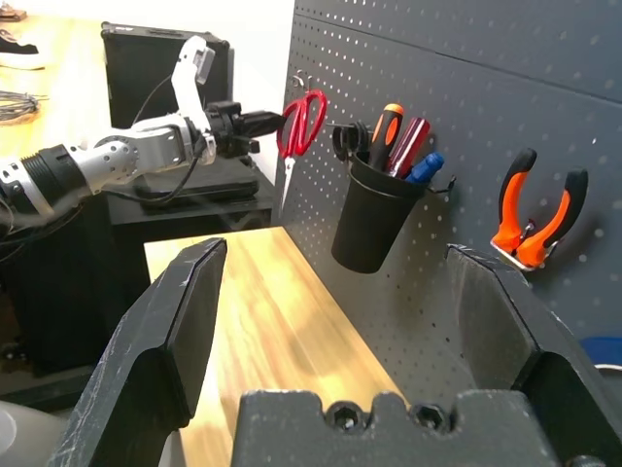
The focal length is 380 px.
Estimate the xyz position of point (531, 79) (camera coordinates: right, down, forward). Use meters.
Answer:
(0.190, -0.129, 0.323)

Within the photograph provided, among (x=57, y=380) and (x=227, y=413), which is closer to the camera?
(x=227, y=413)

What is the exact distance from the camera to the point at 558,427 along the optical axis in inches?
2.97

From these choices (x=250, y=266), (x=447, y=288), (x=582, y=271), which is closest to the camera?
(x=582, y=271)

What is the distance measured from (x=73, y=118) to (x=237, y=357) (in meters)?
0.756

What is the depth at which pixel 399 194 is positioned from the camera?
37.0cm

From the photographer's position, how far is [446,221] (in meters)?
0.426

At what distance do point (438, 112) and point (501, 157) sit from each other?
0.309ft

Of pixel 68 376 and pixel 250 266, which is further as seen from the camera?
pixel 68 376

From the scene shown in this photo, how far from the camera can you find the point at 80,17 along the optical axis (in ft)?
5.683

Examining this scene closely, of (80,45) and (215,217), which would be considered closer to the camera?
(215,217)

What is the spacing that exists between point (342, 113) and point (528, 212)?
0.336 metres

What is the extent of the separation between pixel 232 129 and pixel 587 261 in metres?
0.376

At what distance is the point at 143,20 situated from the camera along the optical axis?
67.66 inches

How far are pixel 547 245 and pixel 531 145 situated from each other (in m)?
0.091

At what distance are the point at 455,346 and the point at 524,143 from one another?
0.763 ft

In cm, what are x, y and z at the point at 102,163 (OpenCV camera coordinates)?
(-19.8, -6.7, 37.4)

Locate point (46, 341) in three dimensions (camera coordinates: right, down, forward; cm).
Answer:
(-70.7, 29.7, 104.3)

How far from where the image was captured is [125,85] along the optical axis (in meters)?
1.485

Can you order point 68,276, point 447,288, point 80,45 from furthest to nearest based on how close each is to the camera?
point 80,45 → point 68,276 → point 447,288

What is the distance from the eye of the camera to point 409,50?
446 mm

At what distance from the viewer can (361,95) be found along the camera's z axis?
0.544 m

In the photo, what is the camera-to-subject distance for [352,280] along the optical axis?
628 millimetres
